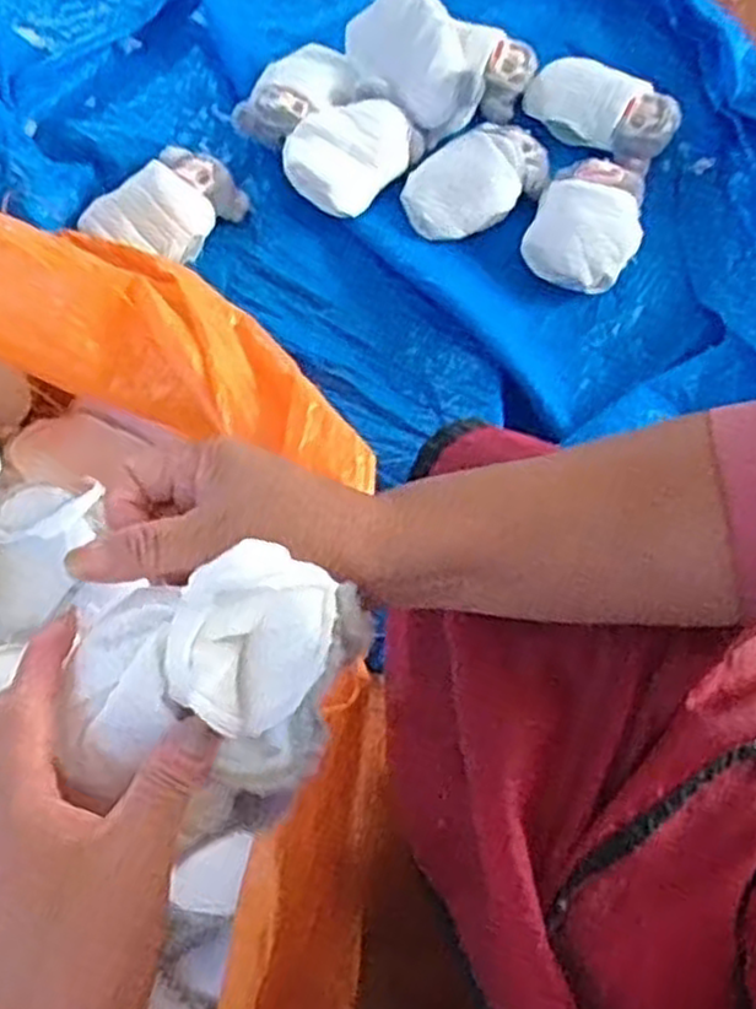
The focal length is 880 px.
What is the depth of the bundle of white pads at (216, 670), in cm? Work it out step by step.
Opposite edges: (73, 650), (368, 650)
Real span ≈ 11.3 cm
Span in pixels = 368 − 73 = 295 px
Depth = focal length × real span ÷ span in pixels = 880 × 11.3 ÷ 295 = 33.7 cm
